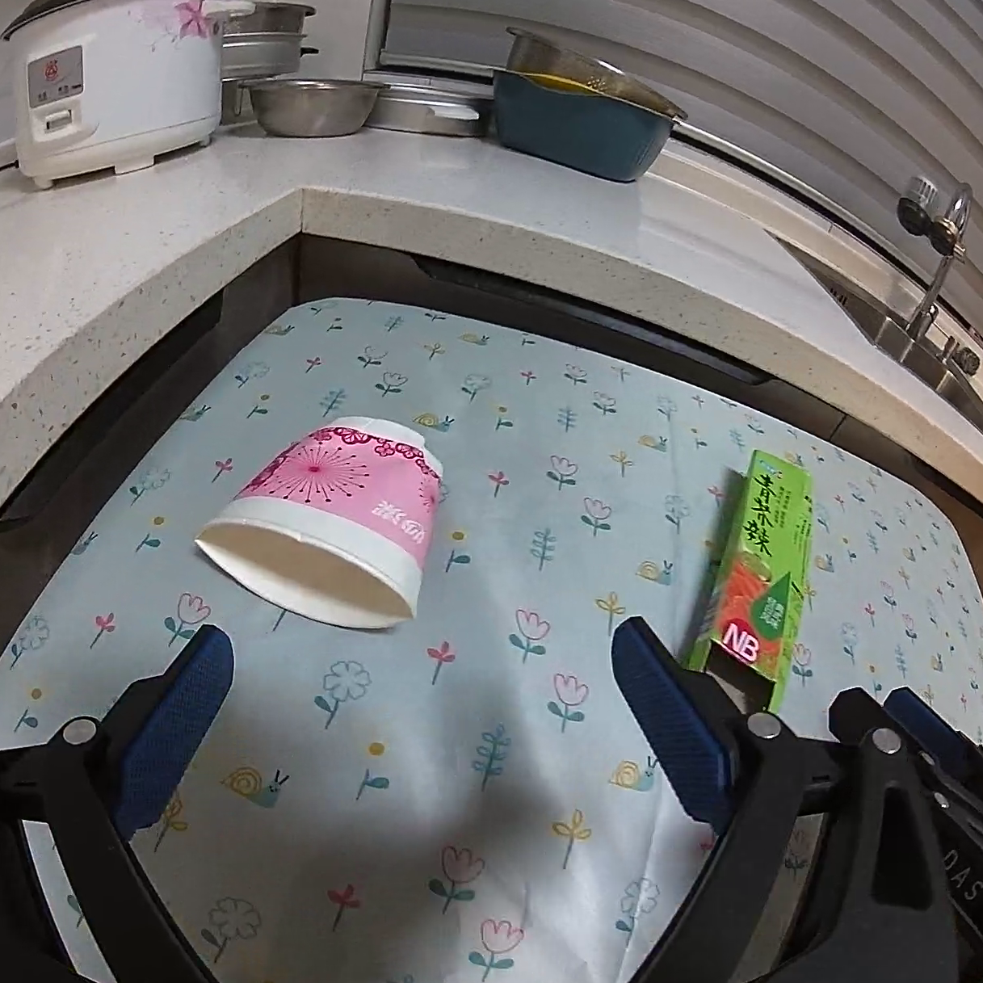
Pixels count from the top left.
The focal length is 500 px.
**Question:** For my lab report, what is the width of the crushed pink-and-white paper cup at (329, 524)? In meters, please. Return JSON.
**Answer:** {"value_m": 0.076}

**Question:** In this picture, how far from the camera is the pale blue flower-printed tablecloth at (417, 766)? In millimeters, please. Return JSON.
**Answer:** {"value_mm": 148}

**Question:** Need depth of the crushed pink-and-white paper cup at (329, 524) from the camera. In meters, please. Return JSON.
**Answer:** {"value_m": 0.165}

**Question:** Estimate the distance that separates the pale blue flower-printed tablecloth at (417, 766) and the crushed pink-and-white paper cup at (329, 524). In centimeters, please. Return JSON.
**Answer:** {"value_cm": 8.9}

